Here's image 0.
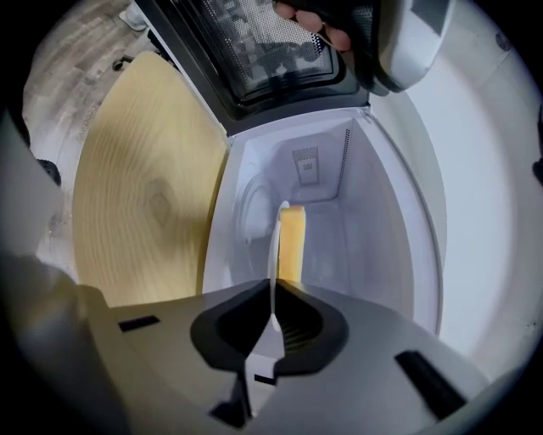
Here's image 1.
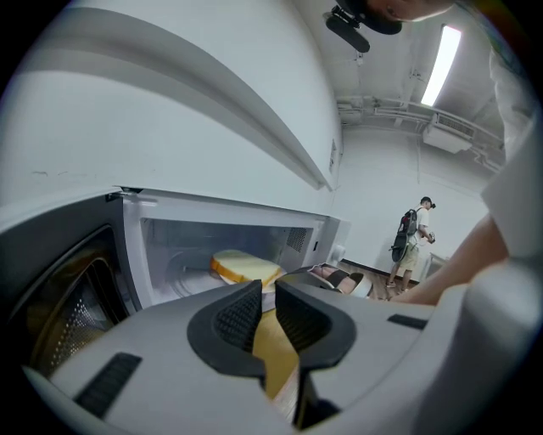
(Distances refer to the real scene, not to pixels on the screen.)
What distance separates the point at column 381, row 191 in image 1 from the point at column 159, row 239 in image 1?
333.6 centimeters

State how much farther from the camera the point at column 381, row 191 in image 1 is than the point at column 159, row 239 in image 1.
191.0 centimeters

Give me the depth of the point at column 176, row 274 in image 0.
11.8 centimeters

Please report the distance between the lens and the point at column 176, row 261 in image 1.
29.2 centimeters

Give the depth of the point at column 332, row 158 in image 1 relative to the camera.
213.3 centimeters

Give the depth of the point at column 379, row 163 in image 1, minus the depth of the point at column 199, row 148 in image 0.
204.5 centimeters

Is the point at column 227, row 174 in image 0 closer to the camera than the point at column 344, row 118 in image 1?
Yep

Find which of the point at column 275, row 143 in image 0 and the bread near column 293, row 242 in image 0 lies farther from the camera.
The point at column 275, row 143 in image 0

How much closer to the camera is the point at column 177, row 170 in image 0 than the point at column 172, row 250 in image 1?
19.5 centimeters

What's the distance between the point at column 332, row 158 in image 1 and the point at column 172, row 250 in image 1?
261.5 centimeters

